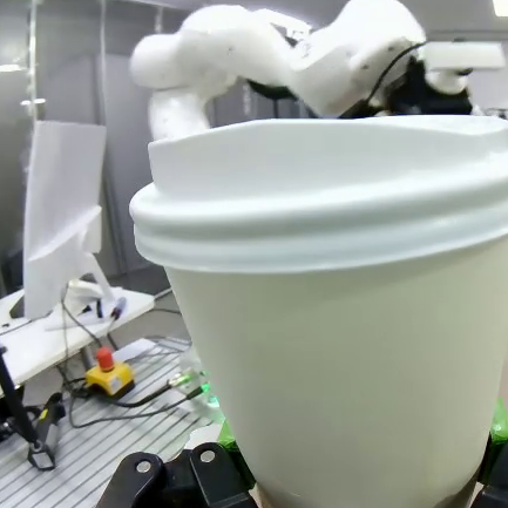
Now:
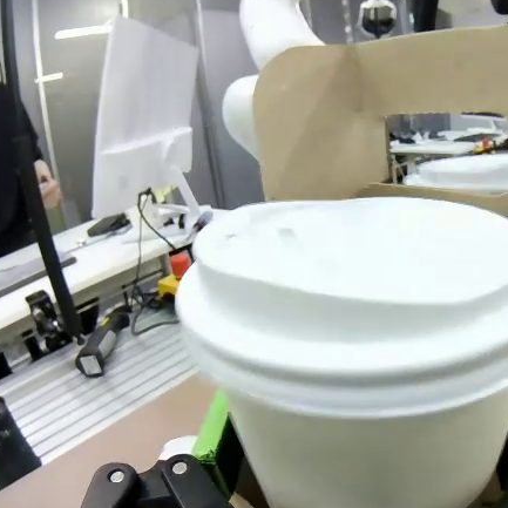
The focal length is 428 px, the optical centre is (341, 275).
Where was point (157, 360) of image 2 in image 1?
[100, 452]
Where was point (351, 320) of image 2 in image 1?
moved
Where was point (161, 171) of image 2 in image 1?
[78, 262]
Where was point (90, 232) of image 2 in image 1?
[12, 314]
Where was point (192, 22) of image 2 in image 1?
[96, 69]
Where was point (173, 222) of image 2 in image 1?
[90, 309]
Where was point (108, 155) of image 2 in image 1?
[35, 261]
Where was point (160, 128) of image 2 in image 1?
[75, 216]
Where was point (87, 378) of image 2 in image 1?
[40, 471]
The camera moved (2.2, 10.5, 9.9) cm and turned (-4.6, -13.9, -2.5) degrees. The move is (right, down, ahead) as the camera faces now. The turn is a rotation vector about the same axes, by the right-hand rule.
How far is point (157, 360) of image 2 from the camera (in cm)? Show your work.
Match in image 1: (100, 452)
Lens distortion: too large to triangulate
Estimated depth ≈ 63.0 cm
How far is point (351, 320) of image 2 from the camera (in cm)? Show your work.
Match in image 1: it moved, so can't triangulate
Estimated depth ≈ 6.5 cm
